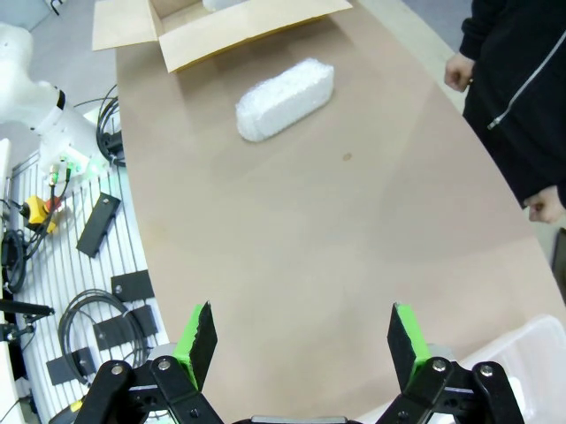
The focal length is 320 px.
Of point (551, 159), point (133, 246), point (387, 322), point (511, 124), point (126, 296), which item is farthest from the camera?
point (133, 246)

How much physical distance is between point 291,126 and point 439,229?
0.29 meters

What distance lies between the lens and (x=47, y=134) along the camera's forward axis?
1.875ft

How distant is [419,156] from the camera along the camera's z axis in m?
0.48

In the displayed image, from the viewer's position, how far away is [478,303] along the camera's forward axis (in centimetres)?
39.7

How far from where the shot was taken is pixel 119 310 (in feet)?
1.86

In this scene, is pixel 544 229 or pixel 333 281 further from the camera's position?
pixel 544 229

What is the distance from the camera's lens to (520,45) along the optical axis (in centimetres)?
38.3

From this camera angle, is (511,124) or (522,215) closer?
(522,215)

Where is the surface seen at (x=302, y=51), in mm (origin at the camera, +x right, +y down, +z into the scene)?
(39, -335, 580)

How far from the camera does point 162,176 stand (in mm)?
519

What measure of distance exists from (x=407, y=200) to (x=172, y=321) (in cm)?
39.6

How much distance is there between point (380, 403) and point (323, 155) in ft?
1.25

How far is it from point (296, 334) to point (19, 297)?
75.9 centimetres

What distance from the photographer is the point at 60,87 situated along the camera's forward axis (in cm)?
192.4

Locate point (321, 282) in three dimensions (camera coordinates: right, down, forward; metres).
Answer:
(0.054, 0.088, 0.434)

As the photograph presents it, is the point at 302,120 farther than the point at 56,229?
No

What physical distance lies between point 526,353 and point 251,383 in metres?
0.42

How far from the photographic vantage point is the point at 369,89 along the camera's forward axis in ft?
1.75

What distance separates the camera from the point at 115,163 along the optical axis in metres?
0.70

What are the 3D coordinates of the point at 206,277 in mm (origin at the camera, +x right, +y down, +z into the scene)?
(-111, 86, 454)

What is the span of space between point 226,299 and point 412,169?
34.7 centimetres

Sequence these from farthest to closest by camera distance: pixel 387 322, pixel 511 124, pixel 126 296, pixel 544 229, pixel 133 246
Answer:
1. pixel 544 229
2. pixel 133 246
3. pixel 126 296
4. pixel 511 124
5. pixel 387 322
